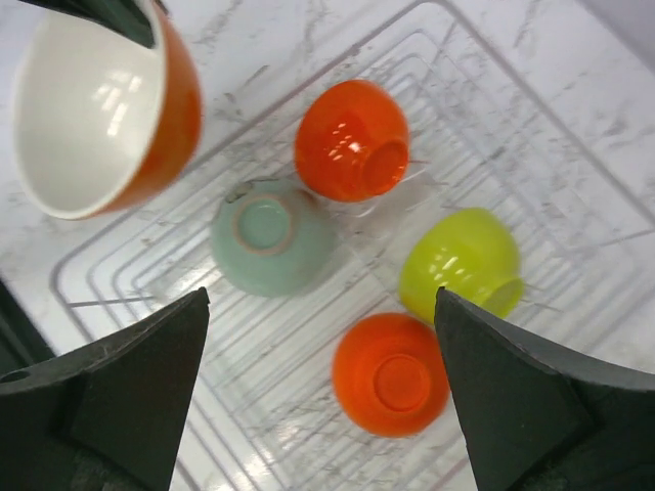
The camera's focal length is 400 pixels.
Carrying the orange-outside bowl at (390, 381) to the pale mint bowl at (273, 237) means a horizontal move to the left in the frame.
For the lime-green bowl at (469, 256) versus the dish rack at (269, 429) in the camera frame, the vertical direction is up.
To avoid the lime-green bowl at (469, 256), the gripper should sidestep left.
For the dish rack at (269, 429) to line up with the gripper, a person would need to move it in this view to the right.
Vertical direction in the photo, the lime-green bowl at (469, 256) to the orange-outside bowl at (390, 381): down.
